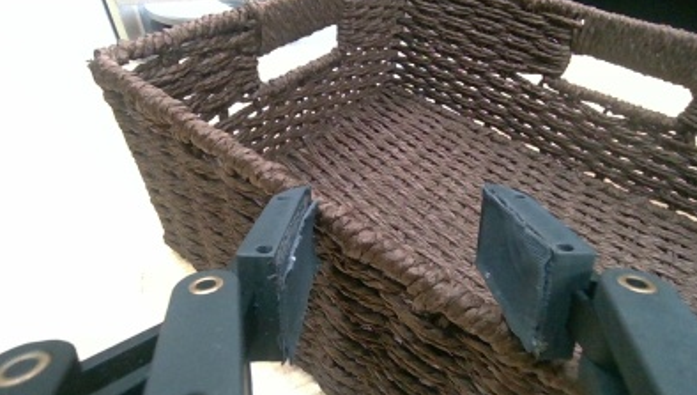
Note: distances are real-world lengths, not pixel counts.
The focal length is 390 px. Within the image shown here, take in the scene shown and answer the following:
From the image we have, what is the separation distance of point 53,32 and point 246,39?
130.7 cm

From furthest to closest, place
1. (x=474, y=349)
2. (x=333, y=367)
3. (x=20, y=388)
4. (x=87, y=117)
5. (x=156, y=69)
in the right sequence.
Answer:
(x=87, y=117), (x=156, y=69), (x=333, y=367), (x=474, y=349), (x=20, y=388)

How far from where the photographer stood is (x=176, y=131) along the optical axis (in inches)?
6.15

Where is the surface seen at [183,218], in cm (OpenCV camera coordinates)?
(-8.8, 1.1, 20.7)

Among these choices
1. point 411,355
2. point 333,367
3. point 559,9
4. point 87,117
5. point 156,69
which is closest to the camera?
point 411,355

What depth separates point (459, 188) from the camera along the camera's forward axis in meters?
0.28

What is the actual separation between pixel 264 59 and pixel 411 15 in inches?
7.09

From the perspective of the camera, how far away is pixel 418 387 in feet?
0.44

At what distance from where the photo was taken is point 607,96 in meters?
0.28

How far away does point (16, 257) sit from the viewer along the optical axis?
0.23 metres

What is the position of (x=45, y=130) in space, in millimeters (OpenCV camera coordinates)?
(-249, -55, 319)

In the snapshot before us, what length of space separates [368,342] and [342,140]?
0.659 feet

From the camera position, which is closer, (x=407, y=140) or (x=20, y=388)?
(x=20, y=388)

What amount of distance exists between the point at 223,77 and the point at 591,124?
0.27 m

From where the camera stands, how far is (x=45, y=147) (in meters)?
0.30

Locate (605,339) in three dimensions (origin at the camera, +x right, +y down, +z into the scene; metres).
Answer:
(0.043, 0.023, 0.062)

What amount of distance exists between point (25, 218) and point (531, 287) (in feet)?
0.99

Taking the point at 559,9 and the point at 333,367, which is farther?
the point at 559,9

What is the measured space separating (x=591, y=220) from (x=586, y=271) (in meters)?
0.23

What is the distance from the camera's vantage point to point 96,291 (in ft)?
0.71

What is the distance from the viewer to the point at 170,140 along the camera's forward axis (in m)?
0.17

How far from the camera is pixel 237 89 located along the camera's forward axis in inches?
9.94
